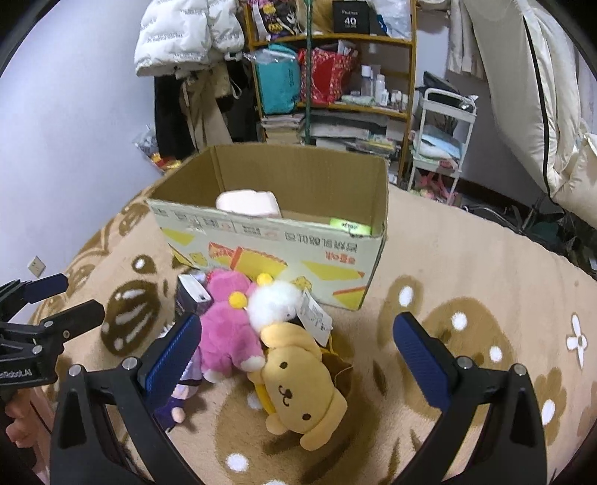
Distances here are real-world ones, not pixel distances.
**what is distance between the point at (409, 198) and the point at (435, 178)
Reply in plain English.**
Straight-line distance, the point at (409, 198) to the point at (435, 178): 827 millimetres.

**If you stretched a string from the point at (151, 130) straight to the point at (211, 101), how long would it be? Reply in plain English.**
The real-world distance between the point at (151, 130) and the point at (211, 101) is approximately 373 millimetres.

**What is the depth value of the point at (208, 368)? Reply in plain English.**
From the lens, the point at (208, 368) is about 171 millimetres away.

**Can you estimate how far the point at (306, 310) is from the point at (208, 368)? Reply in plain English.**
The Euclidean distance from the point at (208, 368) to the point at (306, 310) measures 105 millimetres.

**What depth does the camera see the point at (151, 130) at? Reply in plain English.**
The distance between the lens and the point at (151, 130) is 917 millimetres.

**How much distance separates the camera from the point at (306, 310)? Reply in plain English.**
By my estimate, the point at (306, 310) is 209 millimetres from the camera.

